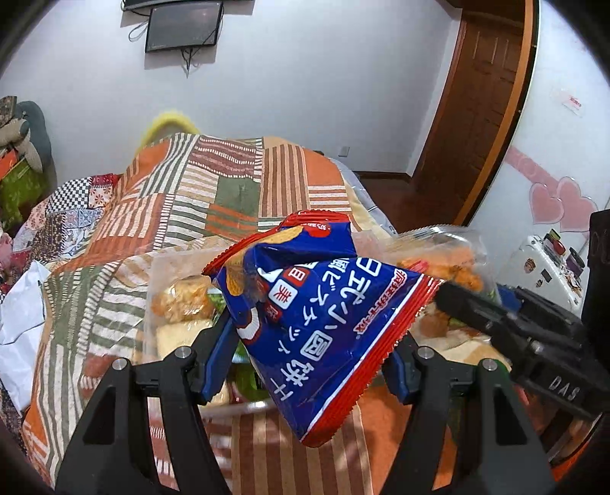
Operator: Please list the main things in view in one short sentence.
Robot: The view includes a black gripper, a snack packet, a clear container of packaged items, a patterned bed cover, a wooden door, and pink heart decorations on the wall.
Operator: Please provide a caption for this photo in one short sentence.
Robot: A black gripper holds a blue and red snack packet above a bed with a striped patchwork cover.
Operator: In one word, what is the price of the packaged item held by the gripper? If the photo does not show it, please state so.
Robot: Unknown
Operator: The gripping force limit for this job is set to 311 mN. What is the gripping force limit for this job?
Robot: 311 mN
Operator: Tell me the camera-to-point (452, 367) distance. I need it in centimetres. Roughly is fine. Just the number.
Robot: 7
